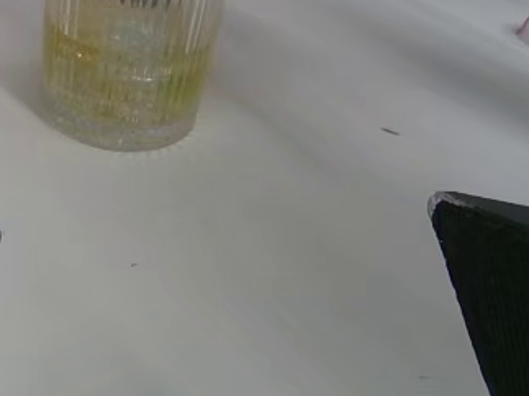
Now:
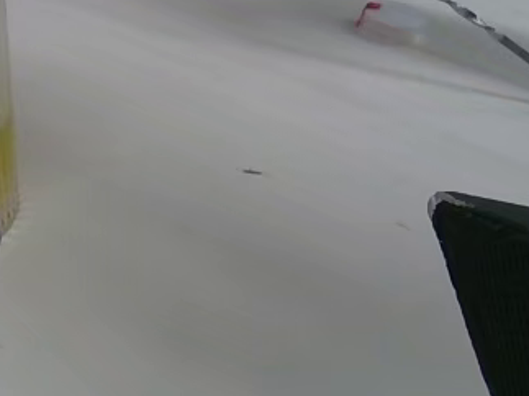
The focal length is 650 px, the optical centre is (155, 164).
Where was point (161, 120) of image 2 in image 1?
[318, 75]
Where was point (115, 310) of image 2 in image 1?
[258, 211]
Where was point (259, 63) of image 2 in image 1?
[416, 46]
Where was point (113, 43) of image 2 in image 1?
[284, 2]
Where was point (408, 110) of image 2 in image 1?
out of view
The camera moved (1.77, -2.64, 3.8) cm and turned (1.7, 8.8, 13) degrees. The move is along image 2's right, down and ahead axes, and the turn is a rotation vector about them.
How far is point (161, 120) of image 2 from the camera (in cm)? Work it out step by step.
Same point in image 1: (318, 75)
Lens distortion: small
With the camera's turn undone = (318, 75) rotated by (-1.7, -8.8, -13) degrees = (194, 74)
Disparity in y = 74 - 120 = -46 px
Pixels from centre = 74 - 164 = -90 px
Depth = (focal length * move down - pixels from centre * move ahead) / disparity = (650 * (-2.64) - (-90) * 3.8) / (-46) = (-1716 - (-342)) / (-46) = -1374 / (-46) = 29.9 cm
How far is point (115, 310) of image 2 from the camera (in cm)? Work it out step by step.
Same point in image 1: (258, 211)
Lens distortion: small
With the camera's turn undone = (258, 211) rotated by (-1.7, -8.8, -13) degrees = (168, 217)
Disparity in y = 217 - 310 = -93 px
Pixels from centre = 217 - 164 = 53 px
Depth = (focal length * move down - pixels from centre * move ahead) / disparity = (650 * (-2.64) - 53 * 3.8) / (-93) = (-1716 - 201.4) / (-93) = -1917.4 / (-93) = 20.6 cm
